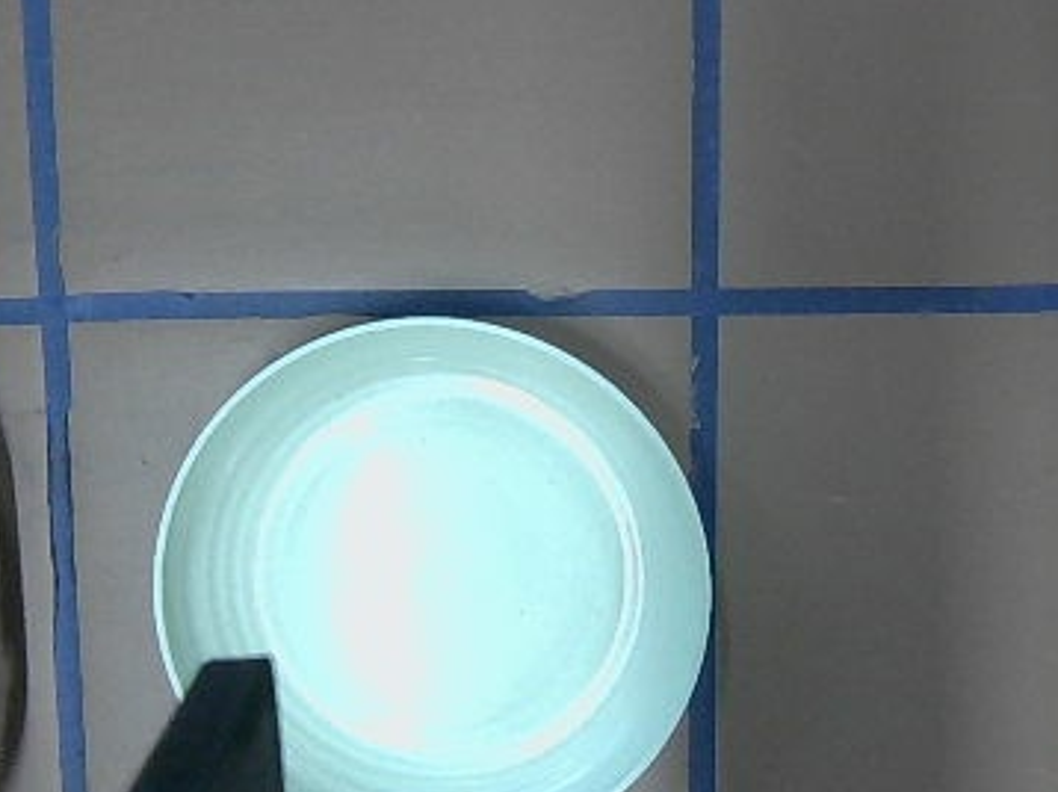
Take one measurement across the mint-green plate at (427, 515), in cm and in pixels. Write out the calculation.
Real size ≈ 20.0 cm
Edge pixels: (254, 377), (621, 790)
Size in pixels = √((621 − 254)² + (790 − 377)²) = 553 px
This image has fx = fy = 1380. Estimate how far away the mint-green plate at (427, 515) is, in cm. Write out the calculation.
Depth = focal length × real size / size in pixels = 1380 × 20.0 / 553 = 49.9 cm
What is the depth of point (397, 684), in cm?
51.4
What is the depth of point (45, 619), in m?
0.52
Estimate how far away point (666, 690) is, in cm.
50.1
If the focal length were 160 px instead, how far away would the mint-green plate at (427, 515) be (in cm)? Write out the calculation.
Depth = focal length × real size / size in pixels = 160 × 20.0 / 553 = 5.8 cm
